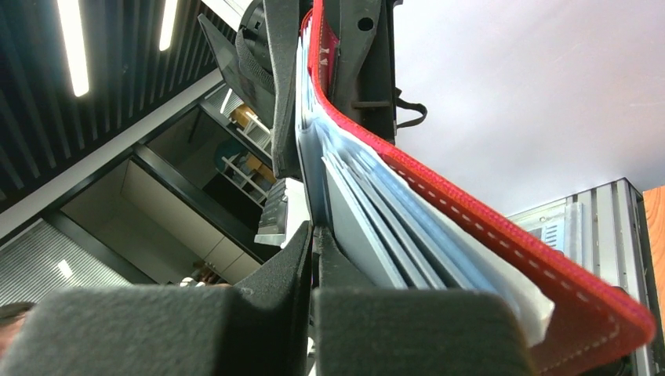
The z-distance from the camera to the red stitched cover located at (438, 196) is 82mm.
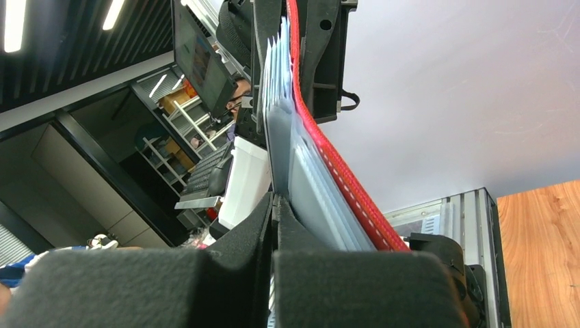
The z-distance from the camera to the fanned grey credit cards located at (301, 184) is 117mm.
